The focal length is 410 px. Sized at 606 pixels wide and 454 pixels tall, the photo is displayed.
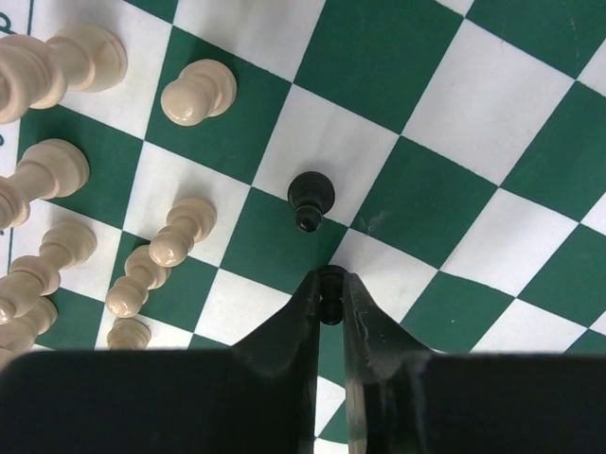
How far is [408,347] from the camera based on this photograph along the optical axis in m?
0.078

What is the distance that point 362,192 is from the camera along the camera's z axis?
0.452ft

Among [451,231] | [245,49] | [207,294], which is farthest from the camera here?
[207,294]

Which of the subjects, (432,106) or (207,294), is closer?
(432,106)

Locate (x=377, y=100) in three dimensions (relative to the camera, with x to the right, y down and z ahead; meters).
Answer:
(0.023, -0.038, 0.123)

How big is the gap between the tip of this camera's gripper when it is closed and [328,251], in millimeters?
11

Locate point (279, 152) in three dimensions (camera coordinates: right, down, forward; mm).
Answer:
(-7, -24, 134)

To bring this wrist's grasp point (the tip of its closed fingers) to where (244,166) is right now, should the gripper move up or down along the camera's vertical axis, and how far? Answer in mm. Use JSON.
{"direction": "up", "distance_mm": 40}

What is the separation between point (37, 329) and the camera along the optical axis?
0.165 meters

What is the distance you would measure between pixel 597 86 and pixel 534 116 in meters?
0.019

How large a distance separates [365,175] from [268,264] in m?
0.050

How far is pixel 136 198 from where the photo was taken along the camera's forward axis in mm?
146

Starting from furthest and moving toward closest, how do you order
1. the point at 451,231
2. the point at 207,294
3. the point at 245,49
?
the point at 207,294, the point at 451,231, the point at 245,49

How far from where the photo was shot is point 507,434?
2.8 cm

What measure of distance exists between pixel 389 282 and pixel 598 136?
0.085 m

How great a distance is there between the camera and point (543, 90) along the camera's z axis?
117 mm

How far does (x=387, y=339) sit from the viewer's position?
83mm

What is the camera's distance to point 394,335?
0.085 metres

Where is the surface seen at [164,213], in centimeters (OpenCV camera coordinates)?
(-4.9, -0.5, 14.8)

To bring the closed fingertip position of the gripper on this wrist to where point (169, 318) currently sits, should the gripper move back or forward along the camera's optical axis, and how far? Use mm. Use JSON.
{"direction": "forward", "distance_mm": 24}

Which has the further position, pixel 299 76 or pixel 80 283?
pixel 80 283

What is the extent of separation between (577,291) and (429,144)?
87 mm

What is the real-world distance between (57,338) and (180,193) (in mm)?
95

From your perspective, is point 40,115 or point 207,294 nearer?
point 40,115

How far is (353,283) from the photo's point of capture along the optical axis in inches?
4.98

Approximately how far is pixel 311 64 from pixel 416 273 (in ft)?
0.272

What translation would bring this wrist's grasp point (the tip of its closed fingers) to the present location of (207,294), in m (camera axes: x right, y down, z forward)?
(-0.048, 0.007, 0.016)
